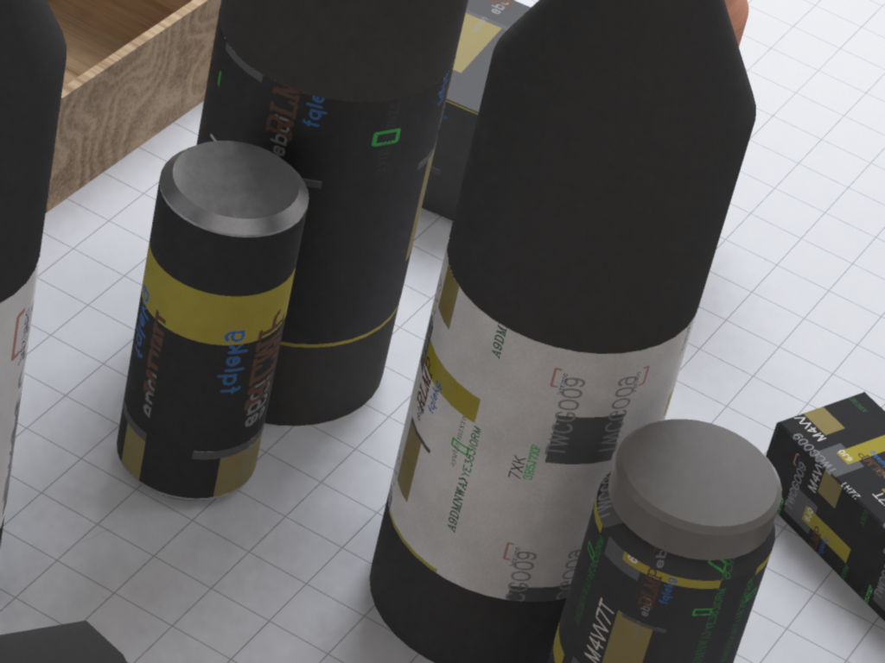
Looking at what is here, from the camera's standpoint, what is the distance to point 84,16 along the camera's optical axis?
1.411 meters

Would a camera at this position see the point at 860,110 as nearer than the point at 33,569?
No

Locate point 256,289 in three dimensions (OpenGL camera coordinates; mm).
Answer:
(-66, 15, -1124)

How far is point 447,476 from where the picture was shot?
110.0 cm

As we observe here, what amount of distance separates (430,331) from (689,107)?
14.1cm

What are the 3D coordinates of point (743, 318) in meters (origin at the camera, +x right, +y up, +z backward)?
(0.126, 0.005, -1.338)

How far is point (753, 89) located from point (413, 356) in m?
0.278

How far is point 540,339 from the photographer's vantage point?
1049 millimetres

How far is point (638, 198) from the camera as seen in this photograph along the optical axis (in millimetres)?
1010

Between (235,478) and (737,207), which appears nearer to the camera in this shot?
(235,478)

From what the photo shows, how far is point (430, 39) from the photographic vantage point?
113.2 cm

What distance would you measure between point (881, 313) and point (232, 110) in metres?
0.339

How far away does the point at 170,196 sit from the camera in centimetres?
111.2

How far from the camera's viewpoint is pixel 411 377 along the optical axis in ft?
4.160

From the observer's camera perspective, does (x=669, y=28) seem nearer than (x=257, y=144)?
Yes

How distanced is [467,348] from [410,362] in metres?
0.208

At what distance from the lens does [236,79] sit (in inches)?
45.25
